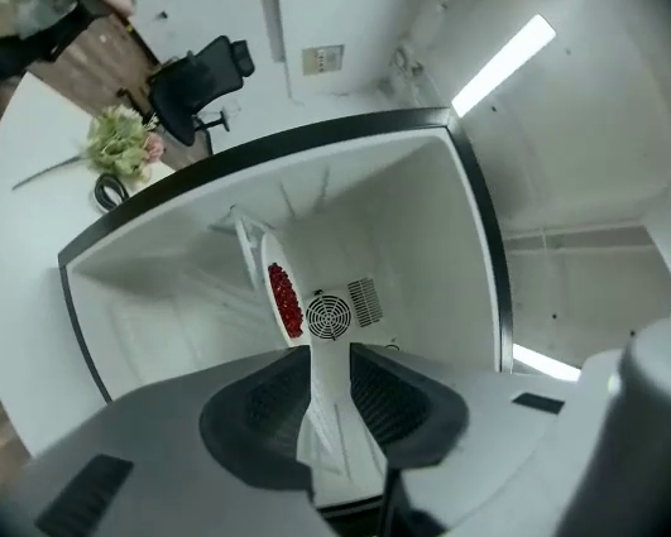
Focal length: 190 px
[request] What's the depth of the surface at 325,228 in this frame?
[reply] 317 millimeters
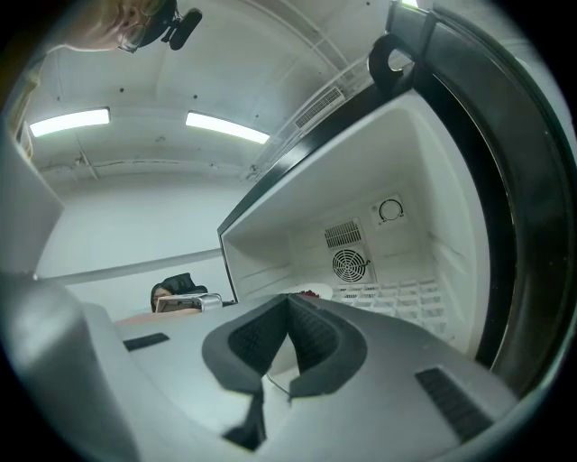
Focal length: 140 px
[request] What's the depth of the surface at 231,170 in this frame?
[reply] 2749 millimeters
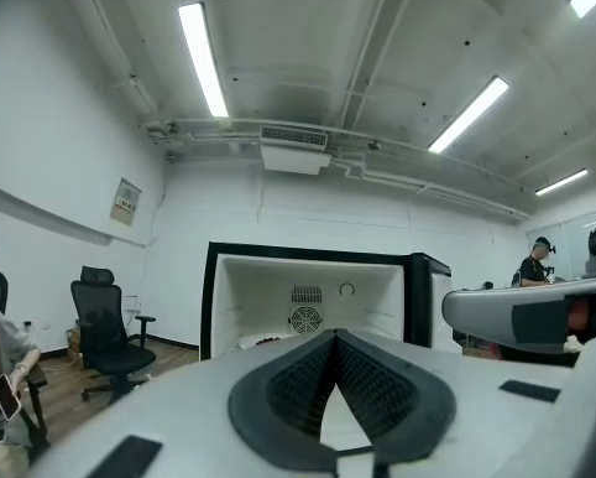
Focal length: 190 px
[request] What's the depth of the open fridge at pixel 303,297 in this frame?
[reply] 514 millimeters
